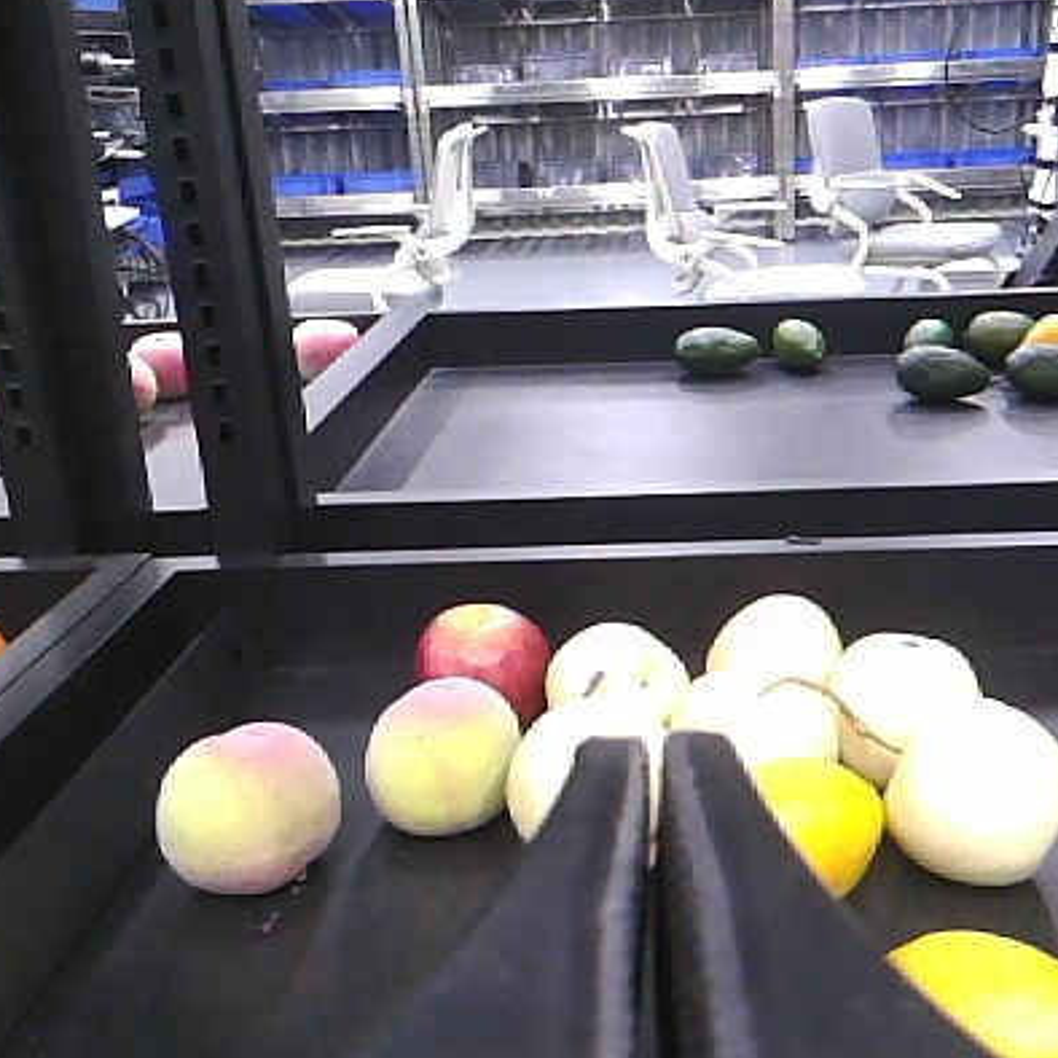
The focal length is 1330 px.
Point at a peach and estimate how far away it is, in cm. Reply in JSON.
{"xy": [248, 809], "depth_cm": 58.9}
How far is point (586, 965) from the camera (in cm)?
7.9
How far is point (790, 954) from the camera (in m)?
0.081
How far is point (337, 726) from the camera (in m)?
0.769
